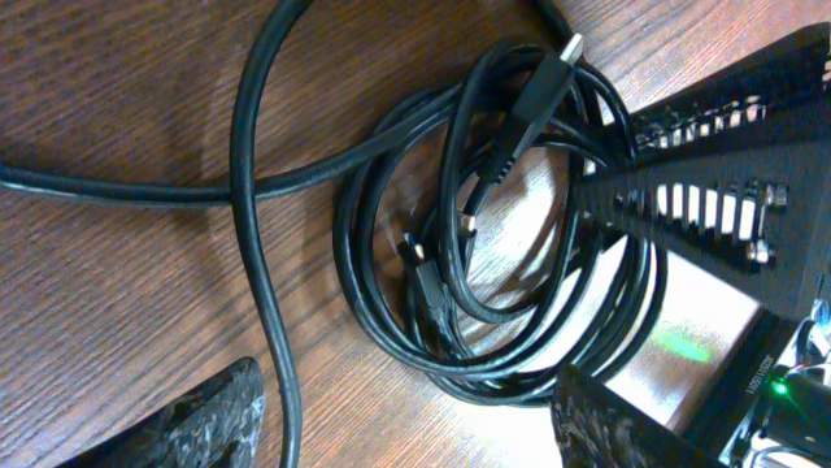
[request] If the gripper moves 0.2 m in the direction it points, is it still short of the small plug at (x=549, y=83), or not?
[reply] No.
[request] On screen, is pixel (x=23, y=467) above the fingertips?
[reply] No.
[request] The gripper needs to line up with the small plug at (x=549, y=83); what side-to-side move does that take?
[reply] Right: 0.042 m.
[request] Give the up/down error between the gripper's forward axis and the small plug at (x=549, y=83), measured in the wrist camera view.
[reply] Up: 0.057 m.
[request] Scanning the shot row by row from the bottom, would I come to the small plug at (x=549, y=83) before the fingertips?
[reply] No.
